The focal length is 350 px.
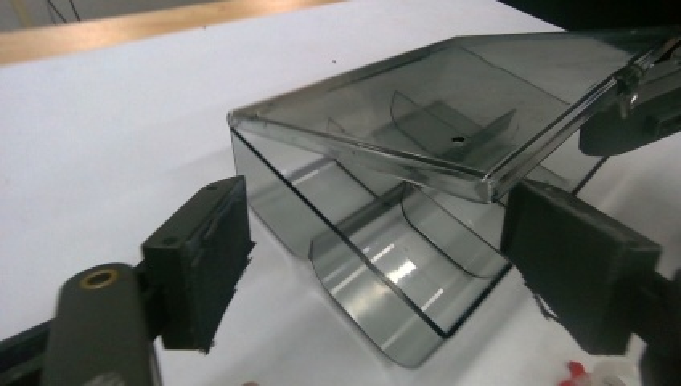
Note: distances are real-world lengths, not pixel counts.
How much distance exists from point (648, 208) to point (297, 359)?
24.2 cm

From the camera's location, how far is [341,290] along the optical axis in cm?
14.9

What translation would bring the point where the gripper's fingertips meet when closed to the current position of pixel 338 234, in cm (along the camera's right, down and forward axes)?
(-1.1, 1.2, 1.1)

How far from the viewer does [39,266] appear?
0.483 feet

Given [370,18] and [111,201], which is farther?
[370,18]

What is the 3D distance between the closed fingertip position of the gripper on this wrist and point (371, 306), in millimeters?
45

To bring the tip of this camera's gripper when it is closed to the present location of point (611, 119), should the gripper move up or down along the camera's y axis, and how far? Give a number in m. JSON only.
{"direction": "up", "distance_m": 0.029}

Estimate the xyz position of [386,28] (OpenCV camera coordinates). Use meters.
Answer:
(0.049, -0.177, 0.372)

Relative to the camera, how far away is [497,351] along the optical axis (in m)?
0.15

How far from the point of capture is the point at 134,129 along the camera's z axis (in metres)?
0.21

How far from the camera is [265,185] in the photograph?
0.15 metres

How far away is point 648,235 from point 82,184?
0.32 metres

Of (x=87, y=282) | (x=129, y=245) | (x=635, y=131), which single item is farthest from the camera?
(x=129, y=245)

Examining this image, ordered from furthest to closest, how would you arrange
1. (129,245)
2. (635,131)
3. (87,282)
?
(129,245) → (635,131) → (87,282)

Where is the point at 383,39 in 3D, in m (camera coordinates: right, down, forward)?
(0.043, -0.156, 0.352)

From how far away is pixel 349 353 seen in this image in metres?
0.14

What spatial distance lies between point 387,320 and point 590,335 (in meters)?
0.07

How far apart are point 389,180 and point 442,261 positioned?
57 mm

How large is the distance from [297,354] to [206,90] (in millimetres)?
195

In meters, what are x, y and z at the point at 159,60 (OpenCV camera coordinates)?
(-0.141, -0.104, 0.271)

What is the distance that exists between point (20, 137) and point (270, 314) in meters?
0.18

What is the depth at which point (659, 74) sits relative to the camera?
13.9 centimetres

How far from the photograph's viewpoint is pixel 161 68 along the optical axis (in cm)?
26.3

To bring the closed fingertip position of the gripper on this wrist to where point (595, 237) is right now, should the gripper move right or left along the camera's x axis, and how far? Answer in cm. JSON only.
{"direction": "right", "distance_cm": 4.0}

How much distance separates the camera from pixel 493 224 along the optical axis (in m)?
0.20

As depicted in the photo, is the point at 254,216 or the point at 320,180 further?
the point at 320,180

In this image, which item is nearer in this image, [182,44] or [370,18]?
[182,44]
